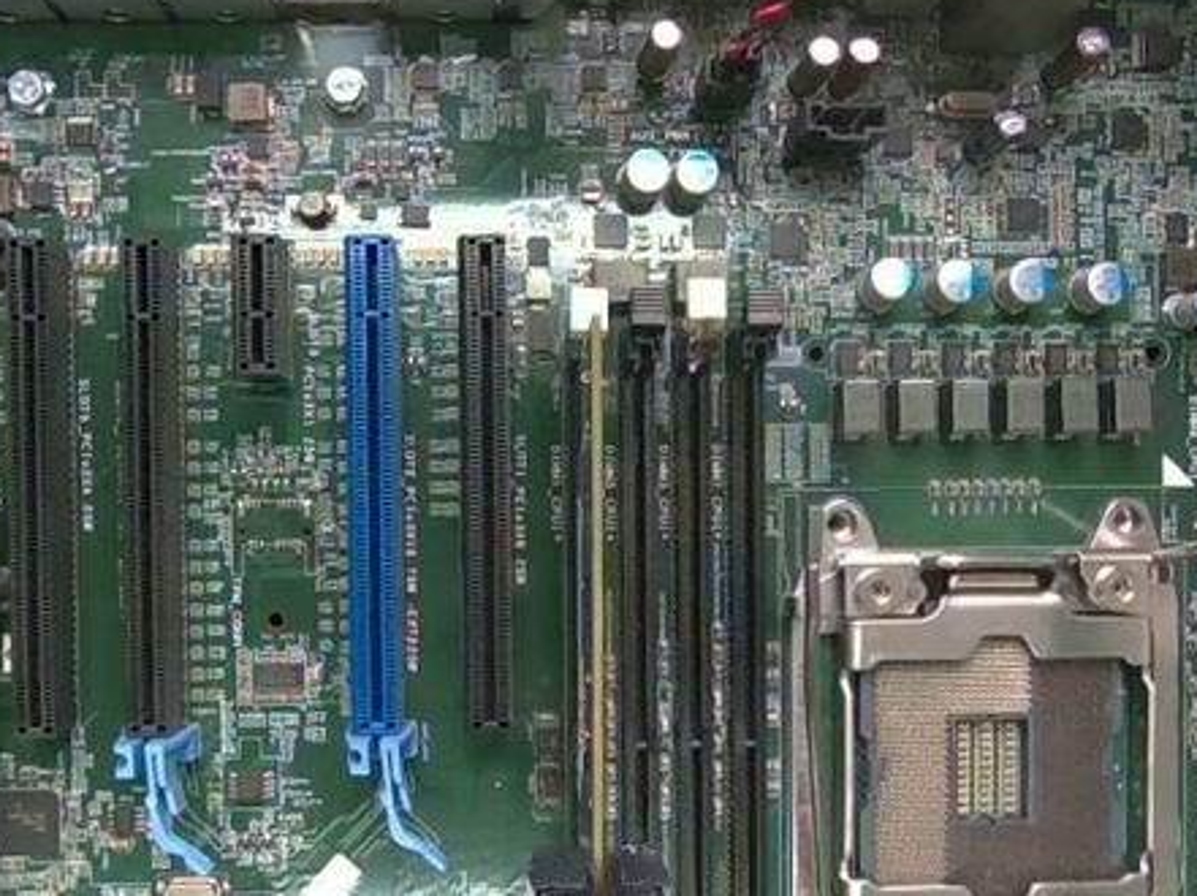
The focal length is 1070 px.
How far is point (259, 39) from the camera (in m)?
0.200
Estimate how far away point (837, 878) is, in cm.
20.2
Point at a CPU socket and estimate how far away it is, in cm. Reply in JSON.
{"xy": [1005, 764], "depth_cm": 20.3}
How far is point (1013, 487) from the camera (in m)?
0.205
